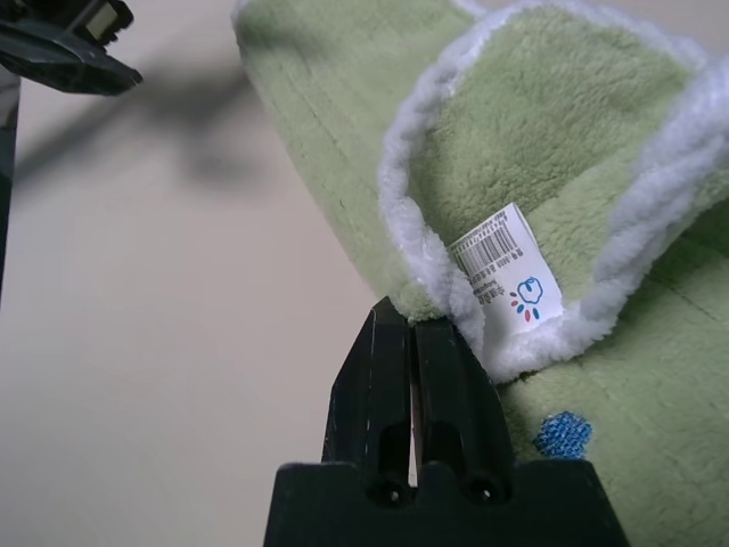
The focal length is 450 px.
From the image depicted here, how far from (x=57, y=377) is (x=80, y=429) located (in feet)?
0.122

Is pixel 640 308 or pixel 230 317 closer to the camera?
pixel 640 308

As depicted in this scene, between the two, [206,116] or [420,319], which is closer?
[420,319]

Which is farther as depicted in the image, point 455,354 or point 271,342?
point 271,342

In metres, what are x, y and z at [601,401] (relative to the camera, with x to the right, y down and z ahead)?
(0.068, 0.035, 0.123)

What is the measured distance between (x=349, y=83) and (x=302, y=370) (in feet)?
0.487

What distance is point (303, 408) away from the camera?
168 millimetres

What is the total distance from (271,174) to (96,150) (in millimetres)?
170

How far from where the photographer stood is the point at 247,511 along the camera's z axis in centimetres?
15.5

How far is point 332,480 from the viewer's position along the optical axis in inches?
2.51

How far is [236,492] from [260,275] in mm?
92

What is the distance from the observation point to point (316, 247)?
0.205 m

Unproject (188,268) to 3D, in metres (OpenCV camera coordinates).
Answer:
(-0.085, -0.004, 0.227)

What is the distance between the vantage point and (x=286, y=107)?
24.4 centimetres

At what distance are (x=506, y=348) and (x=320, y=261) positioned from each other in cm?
9.6

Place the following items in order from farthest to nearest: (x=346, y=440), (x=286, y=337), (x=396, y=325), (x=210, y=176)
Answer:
(x=210, y=176), (x=286, y=337), (x=396, y=325), (x=346, y=440)

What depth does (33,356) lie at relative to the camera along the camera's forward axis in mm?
235

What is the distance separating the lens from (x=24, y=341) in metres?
0.245

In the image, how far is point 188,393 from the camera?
0.189 meters

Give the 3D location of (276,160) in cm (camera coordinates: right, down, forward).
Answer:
(-4.4, -6.3, 24.6)

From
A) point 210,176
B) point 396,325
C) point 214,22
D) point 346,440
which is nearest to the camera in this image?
point 346,440

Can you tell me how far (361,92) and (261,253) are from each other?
9.3 centimetres

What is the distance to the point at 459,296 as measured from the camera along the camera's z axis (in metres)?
0.108
